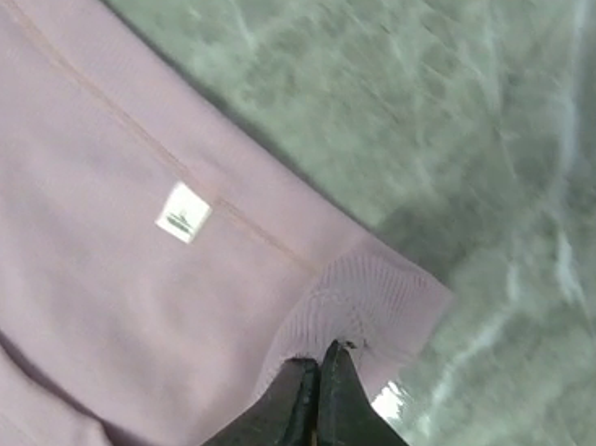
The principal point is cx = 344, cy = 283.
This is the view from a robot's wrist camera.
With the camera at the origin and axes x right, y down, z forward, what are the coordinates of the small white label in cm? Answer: (-4.9, -2.2, 19.6)
